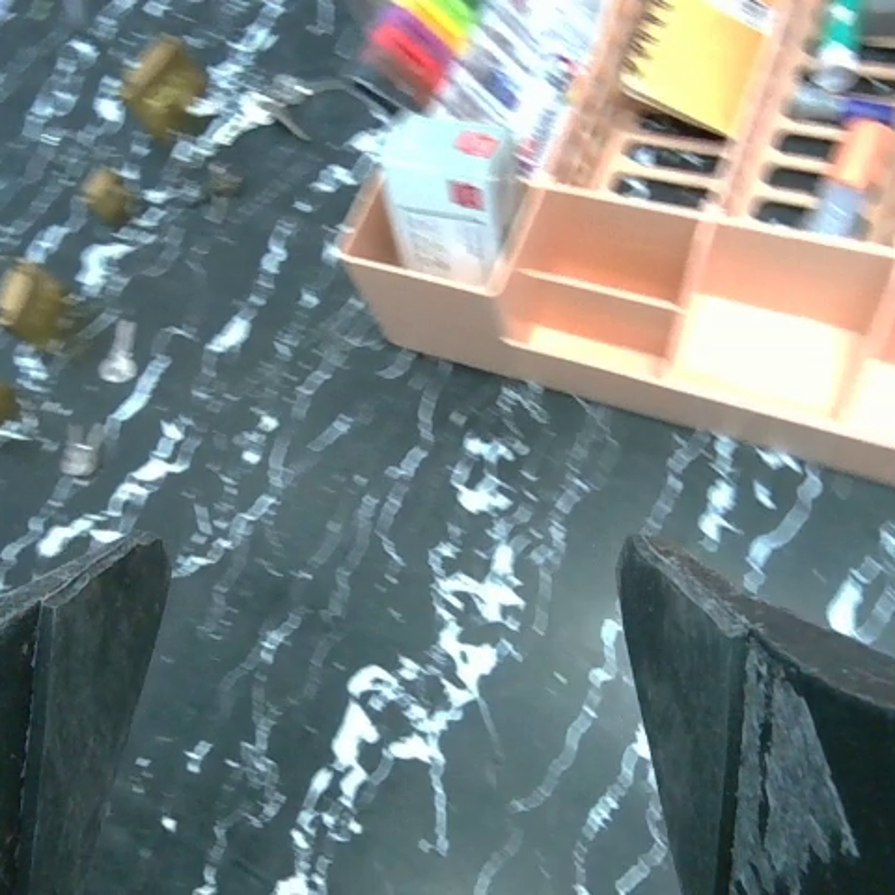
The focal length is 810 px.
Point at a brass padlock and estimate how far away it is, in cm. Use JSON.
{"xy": [168, 82], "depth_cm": 55.6}
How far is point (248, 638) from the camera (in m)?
0.430
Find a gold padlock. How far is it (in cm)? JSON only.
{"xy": [36, 306], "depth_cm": 51.4}
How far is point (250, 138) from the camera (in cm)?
55.9
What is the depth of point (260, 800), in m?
0.399
